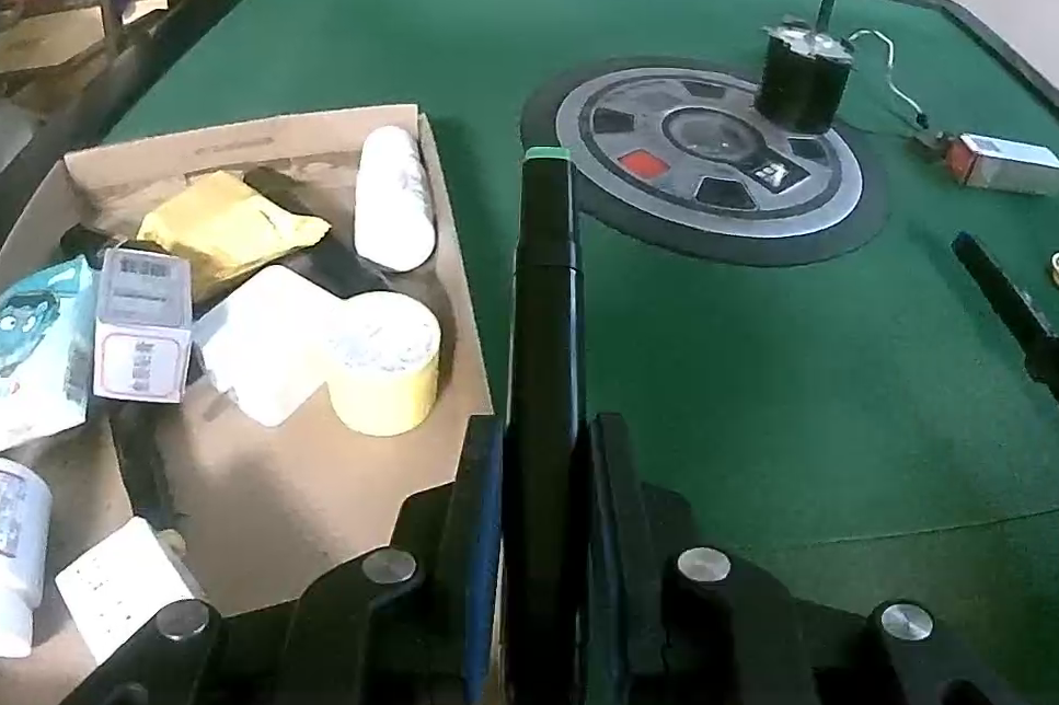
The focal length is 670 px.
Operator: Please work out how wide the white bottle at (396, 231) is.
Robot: 1.3 inches
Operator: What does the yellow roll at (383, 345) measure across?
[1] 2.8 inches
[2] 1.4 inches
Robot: [2]
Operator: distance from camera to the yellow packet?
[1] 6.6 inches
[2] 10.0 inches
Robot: [2]
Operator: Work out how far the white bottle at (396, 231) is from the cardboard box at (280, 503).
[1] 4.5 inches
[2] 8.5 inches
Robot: [1]
